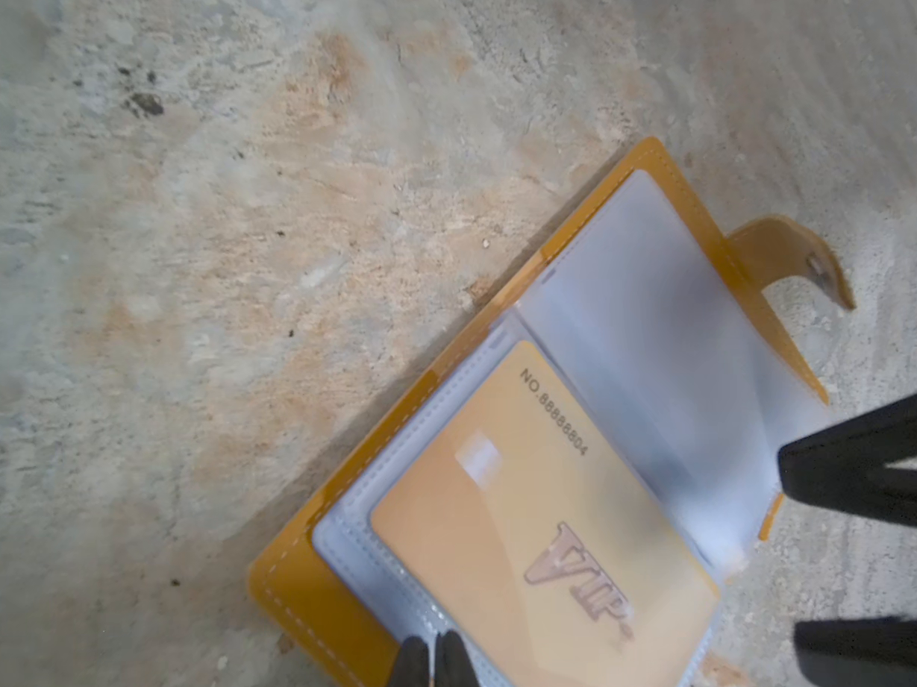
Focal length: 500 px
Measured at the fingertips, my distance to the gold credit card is 35 mm.
